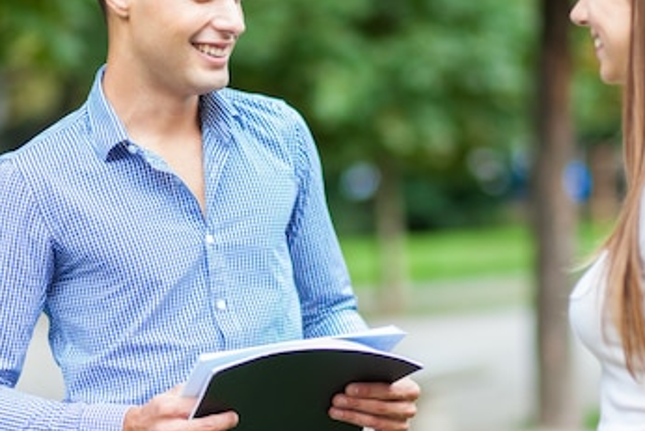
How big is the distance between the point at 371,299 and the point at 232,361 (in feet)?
81.1

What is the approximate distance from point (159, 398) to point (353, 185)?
127 feet

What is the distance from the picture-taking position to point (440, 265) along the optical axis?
34.7 m

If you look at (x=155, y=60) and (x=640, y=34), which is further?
(x=155, y=60)

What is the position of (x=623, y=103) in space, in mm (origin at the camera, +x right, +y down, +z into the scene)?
(410, -152, 2395)

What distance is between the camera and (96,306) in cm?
285

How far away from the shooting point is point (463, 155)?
26.1 m

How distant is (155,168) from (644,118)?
0.91 meters

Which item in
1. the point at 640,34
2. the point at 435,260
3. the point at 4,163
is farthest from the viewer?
the point at 435,260

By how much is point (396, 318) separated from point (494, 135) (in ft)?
9.50

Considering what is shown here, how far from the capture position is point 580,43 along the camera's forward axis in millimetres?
21909

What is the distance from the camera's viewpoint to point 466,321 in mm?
22838

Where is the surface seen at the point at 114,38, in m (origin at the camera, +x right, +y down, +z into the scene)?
(-0.36, -0.30, 3.03)

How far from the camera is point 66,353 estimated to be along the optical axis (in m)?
2.89

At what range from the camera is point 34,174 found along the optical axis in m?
2.86

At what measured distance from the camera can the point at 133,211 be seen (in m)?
2.89

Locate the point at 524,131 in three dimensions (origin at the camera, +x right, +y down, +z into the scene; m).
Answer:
(2.85, -1.18, 24.79)

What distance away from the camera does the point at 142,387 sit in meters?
2.84

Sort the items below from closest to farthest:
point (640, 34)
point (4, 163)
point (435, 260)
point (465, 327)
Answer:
point (640, 34)
point (4, 163)
point (465, 327)
point (435, 260)

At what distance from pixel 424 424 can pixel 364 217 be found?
103 ft

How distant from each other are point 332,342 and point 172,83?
1.96ft

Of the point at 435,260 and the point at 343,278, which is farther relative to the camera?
the point at 435,260

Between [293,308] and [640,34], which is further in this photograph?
[293,308]
